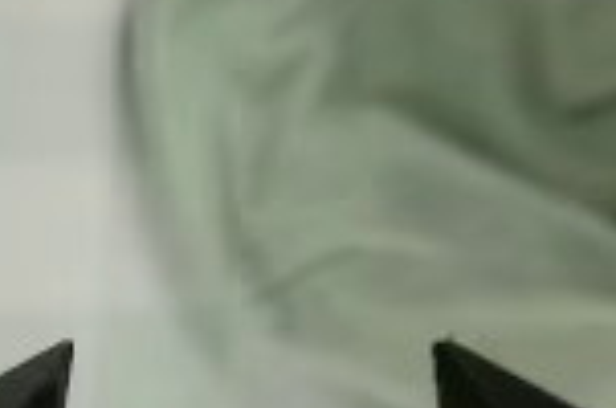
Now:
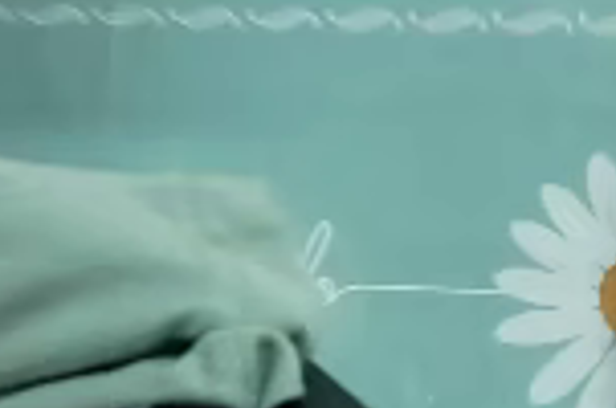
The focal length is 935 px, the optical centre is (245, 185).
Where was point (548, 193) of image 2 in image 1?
out of view
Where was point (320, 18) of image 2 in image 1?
out of view
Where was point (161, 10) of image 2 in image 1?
out of view
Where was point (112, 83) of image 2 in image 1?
out of view
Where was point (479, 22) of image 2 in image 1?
out of view
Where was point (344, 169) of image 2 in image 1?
out of view
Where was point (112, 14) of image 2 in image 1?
out of view
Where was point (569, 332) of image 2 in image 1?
out of view
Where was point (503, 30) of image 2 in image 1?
out of view
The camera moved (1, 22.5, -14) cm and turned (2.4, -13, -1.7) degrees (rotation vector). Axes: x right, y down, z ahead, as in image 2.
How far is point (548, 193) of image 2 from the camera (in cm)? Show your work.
Match in image 1: out of view, so can't triangulate
Depth by eye: about 40.1 cm
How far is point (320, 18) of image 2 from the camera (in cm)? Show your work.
Match in image 1: out of view, so can't triangulate
Depth by eye: about 42.3 cm
